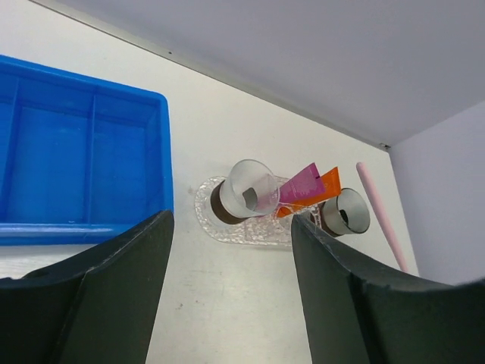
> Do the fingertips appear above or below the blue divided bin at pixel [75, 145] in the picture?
Below
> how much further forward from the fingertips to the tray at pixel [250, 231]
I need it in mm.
184mm
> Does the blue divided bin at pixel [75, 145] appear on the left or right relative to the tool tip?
Left
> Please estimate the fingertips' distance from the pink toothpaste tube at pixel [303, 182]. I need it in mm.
306mm
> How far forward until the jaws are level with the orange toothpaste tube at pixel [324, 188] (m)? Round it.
0.18m
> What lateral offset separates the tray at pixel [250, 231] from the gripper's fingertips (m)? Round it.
Right 0.02m
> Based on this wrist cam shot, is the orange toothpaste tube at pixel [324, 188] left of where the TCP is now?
No
